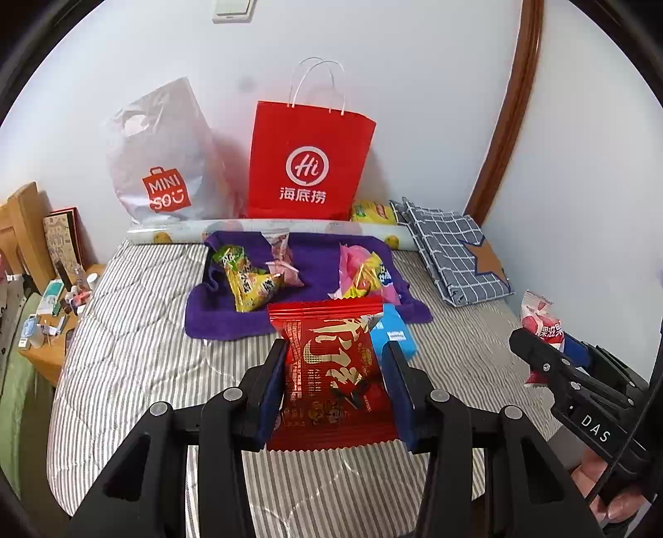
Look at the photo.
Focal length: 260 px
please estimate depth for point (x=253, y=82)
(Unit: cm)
Maybe 41.1cm.
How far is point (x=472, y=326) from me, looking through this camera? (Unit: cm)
It's 45.1cm away.
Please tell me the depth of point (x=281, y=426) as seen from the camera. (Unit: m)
Roughly 0.090m from the viewpoint.
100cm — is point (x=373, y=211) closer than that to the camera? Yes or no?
yes
